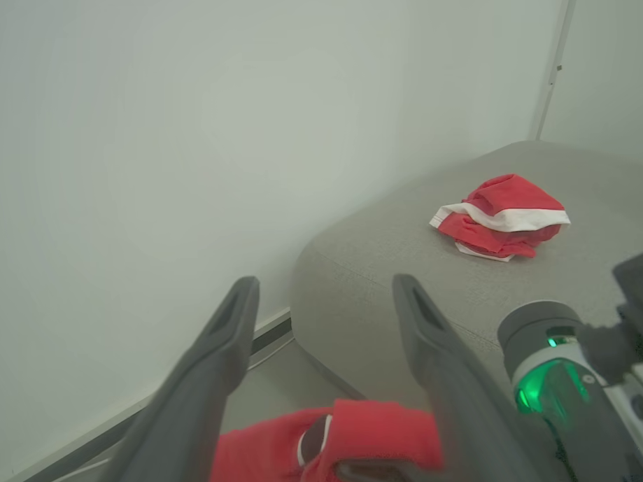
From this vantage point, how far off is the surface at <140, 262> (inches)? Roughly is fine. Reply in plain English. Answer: The distance from the camera to the surface at <140, 262> is 22 in.
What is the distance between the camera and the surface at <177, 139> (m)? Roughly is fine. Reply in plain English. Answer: Seen from the camera, the surface at <177, 139> lies at a depth of 0.54 m.
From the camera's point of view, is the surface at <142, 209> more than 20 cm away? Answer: Yes
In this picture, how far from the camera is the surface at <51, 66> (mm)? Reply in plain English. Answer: The surface at <51, 66> sits 404 mm from the camera.
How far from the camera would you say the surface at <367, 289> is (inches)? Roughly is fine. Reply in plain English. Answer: From the lens, the surface at <367, 289> is about 20 in away.
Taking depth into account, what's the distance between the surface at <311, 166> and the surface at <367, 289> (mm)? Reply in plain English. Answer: Measured point to point, the surface at <311, 166> and the surface at <367, 289> are 348 mm apart.
